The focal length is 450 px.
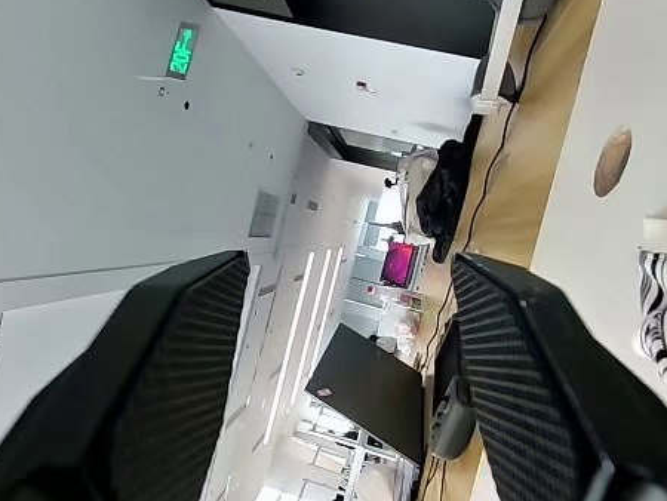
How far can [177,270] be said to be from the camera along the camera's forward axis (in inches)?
3.32

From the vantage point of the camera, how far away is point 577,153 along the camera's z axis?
364 mm

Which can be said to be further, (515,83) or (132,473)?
(515,83)

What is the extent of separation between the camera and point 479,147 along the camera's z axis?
107.5 centimetres

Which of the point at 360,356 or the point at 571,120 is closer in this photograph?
the point at 571,120

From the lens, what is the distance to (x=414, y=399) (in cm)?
93.1

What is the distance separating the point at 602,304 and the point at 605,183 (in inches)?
3.56

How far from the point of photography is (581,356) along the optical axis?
0.204 feet

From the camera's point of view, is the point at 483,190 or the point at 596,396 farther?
the point at 483,190

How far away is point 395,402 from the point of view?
34.34 inches

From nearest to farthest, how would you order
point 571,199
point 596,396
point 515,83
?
1. point 596,396
2. point 571,199
3. point 515,83

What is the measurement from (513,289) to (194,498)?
0.065 metres

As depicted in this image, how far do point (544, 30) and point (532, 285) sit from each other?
69.7 cm

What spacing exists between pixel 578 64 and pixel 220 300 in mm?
471

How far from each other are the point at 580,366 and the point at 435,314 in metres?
1.091

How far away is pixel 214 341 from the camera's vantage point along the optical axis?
8.5 cm

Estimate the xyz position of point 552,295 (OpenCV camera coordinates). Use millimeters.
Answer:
(37, 8, 73)

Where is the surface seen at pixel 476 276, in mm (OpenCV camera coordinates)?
(28, 5, 87)

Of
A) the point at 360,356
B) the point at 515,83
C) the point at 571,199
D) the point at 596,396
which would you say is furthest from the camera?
the point at 360,356

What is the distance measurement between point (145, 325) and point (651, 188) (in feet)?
0.878

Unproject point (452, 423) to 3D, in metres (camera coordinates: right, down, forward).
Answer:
(0.133, 0.192, 0.495)

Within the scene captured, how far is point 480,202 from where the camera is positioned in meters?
0.810

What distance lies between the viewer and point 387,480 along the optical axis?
1072 mm
